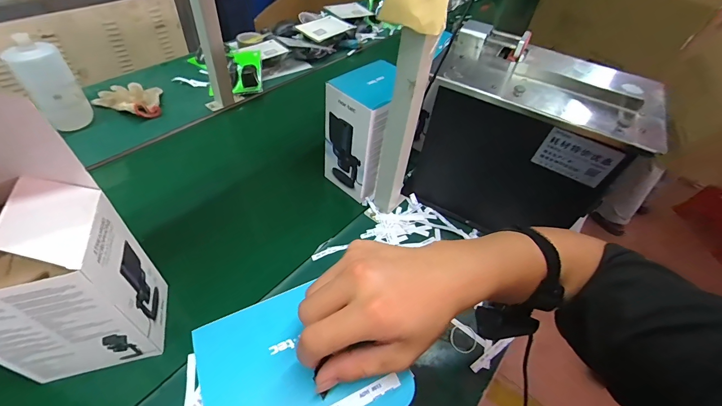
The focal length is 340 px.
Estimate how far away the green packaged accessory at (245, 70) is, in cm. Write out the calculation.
Edge pixels: (248, 49), (248, 94)
True span ≈ 12.8 cm
Apparent span = 94 - 49 = 45 px
Distance = focal length * true span / apparent span = 340 * 12.8 / 45 = 96.7 cm
